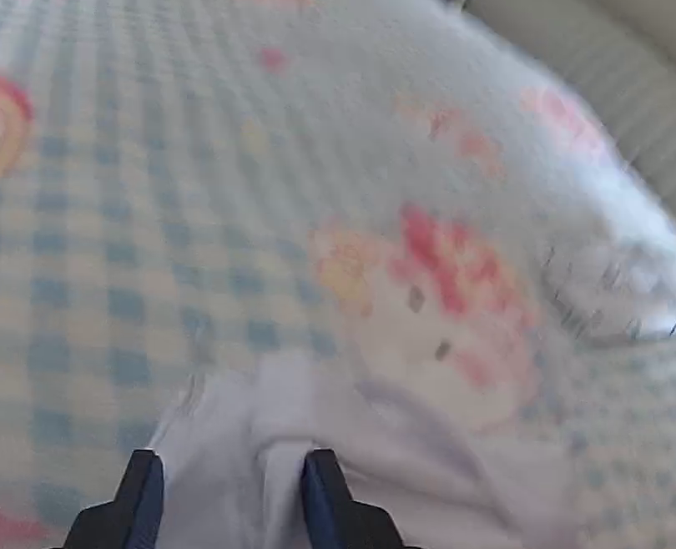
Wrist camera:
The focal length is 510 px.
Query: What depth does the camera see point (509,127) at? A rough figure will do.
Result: About 68 cm from the camera.
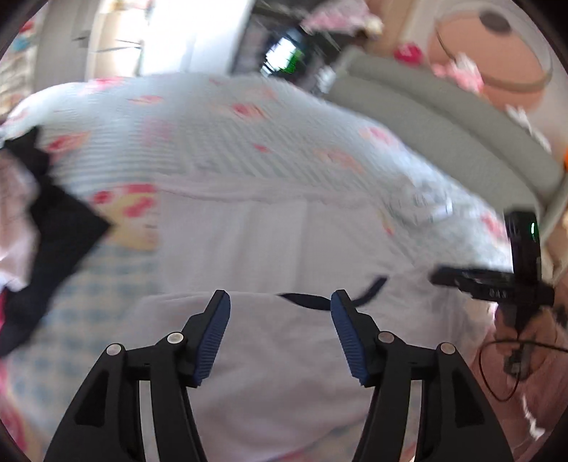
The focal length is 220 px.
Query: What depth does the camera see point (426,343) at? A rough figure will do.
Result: About 19 cm from the camera.
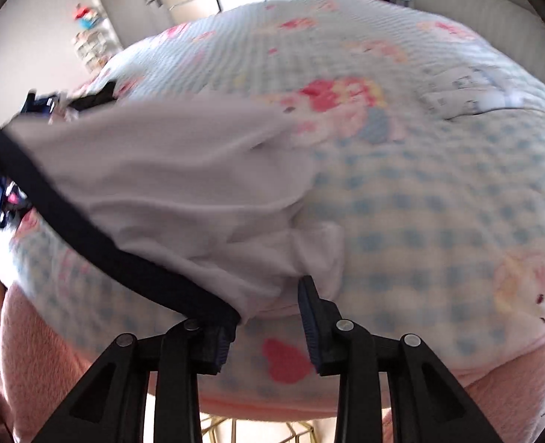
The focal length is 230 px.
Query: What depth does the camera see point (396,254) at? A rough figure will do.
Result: About 16 cm from the camera.
